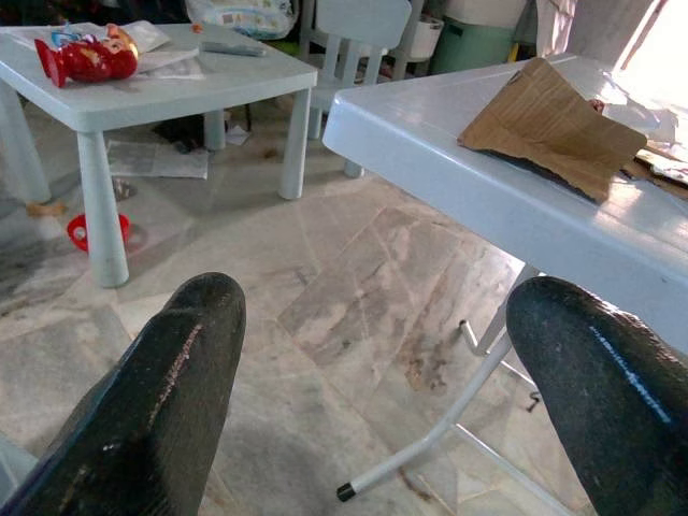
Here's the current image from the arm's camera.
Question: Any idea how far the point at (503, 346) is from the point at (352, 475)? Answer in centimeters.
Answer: Around 39.5 cm

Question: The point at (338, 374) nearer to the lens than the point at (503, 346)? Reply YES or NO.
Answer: NO

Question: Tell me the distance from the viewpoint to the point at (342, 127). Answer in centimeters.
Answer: Around 35.8 cm

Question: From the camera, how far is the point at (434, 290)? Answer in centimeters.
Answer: Around 131.7 cm

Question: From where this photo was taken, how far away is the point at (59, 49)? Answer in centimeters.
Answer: Around 87.9 cm

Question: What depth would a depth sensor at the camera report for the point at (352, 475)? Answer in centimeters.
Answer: Around 86.6 cm

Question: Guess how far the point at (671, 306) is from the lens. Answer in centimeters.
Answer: Around 25.7 cm

